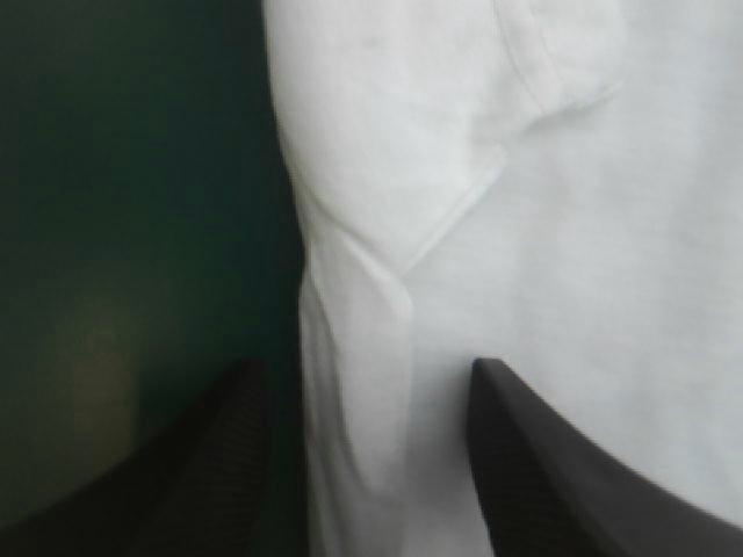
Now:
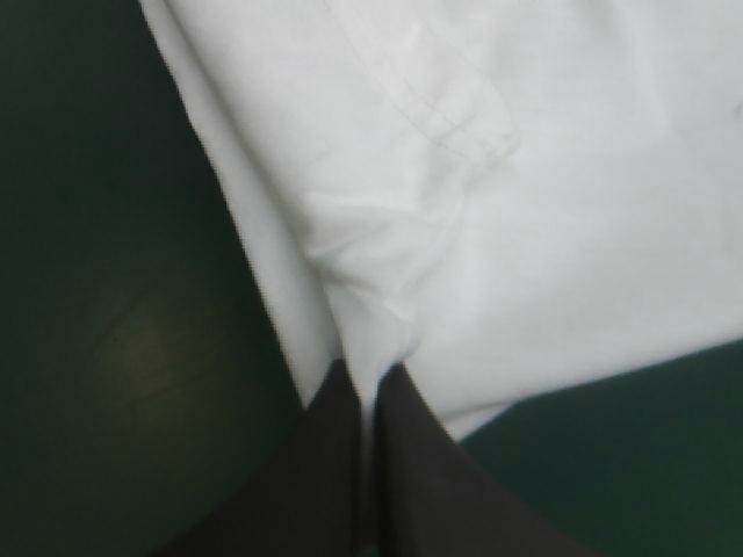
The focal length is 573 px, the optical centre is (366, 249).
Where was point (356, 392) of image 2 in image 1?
on the gripper
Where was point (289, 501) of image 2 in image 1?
on the gripper
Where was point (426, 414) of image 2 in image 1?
on the gripper
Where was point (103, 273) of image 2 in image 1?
out of view
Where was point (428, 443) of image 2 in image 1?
on the gripper
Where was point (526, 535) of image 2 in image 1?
on the gripper
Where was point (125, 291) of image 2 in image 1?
out of view
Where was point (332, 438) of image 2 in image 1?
on the gripper
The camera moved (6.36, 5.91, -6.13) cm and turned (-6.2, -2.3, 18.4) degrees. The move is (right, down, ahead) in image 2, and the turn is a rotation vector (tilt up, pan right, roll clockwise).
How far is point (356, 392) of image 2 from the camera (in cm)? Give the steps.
Same point in image 1: it moves with the camera, so can't triangulate
Depth by eye ~ 10.1 cm
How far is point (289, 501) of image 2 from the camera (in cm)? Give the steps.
Same point in image 1: it moves with the camera, so can't triangulate
Depth by eye ~ 6.9 cm
